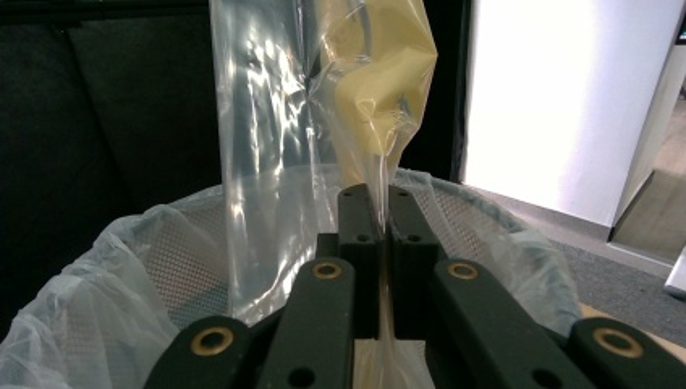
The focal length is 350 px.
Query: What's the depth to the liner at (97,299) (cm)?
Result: 17.6
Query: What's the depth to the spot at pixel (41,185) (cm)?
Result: 94.0
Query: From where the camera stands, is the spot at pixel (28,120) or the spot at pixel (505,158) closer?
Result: spot at pixel (28,120)
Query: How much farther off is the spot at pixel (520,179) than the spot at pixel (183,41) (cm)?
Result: 67.9
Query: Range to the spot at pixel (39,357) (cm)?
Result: 13.5
